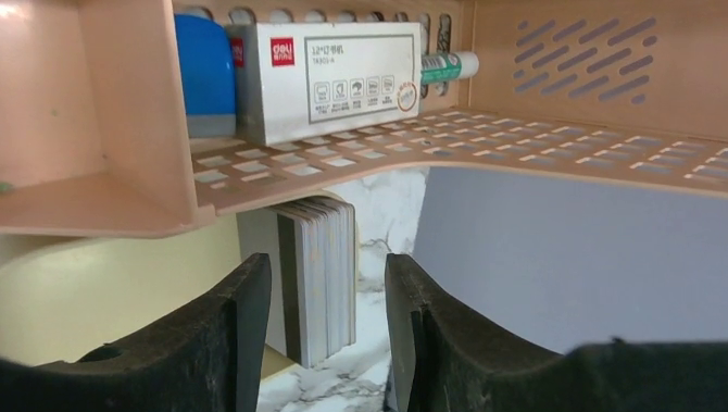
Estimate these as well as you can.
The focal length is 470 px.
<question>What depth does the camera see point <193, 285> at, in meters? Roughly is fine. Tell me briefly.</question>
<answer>I'd estimate 0.25m.</answer>
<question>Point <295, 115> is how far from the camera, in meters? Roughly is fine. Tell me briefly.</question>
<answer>Roughly 0.22m.</answer>
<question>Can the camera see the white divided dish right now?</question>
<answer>No.</answer>
